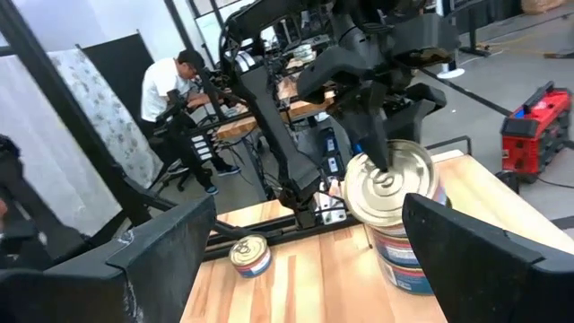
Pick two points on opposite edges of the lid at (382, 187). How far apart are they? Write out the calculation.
Physical span ≈ 9.1 cm
Edge pixels: (346, 203), (433, 165)
Apparent span = √((433 − 346)² + (203 − 165)²) = 95 px
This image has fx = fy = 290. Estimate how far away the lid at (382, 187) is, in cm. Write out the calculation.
Depth = focal length × physical span ÷ apparent span = 290 × 9.1 ÷ 95 = 27.8 cm
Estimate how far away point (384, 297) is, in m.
0.470
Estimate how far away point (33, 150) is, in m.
2.268
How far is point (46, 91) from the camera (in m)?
0.523
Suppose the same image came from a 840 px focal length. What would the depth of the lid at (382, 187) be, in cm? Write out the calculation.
Depth = focal length × physical span ÷ apparent span = 840 × 9.1 ÷ 95 = 80.5 cm
